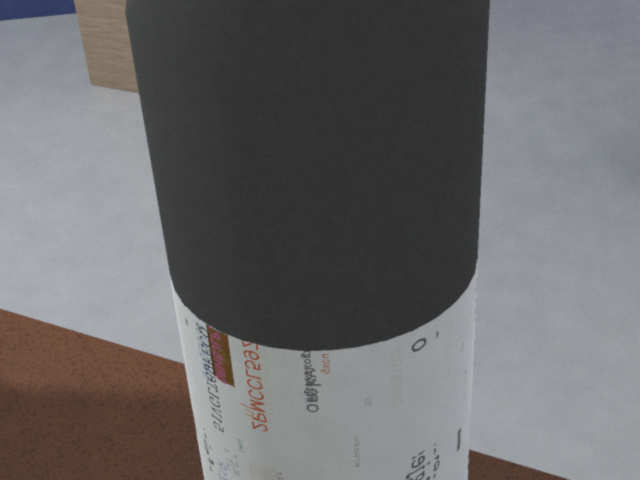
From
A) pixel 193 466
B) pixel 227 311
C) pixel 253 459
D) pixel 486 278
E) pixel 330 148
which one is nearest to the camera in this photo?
pixel 330 148

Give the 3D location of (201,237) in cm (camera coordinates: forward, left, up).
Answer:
(24.1, 2.9, 0.1)

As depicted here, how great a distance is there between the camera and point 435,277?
0.815ft

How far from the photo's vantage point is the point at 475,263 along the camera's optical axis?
27.0 centimetres

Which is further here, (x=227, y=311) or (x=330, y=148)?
(x=227, y=311)

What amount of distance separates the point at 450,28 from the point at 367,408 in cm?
10.3

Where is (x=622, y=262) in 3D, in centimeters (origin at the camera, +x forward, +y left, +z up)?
(158.4, -48.4, -3.6)

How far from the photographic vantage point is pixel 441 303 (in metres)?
0.256

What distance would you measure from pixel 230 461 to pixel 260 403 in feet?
0.108

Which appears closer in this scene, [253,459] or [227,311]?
[227,311]

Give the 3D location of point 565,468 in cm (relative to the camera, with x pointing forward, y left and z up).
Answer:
(123.7, -30.7, -28.6)

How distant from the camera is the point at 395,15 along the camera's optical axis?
20.7 cm

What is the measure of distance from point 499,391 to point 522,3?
1424 millimetres

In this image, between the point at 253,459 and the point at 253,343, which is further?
the point at 253,459

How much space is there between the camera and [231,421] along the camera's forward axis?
275mm

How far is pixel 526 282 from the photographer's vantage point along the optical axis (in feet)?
5.097

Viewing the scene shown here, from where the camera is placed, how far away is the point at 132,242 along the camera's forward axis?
170.3 cm

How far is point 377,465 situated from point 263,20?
0.132 meters

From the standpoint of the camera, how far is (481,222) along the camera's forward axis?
1.698 metres

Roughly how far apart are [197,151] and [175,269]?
0.157 ft

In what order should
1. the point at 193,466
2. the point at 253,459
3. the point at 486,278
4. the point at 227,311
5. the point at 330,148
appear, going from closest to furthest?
the point at 330,148 → the point at 227,311 → the point at 253,459 → the point at 193,466 → the point at 486,278

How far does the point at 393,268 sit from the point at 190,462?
222 mm

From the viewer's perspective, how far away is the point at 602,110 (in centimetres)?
200.9
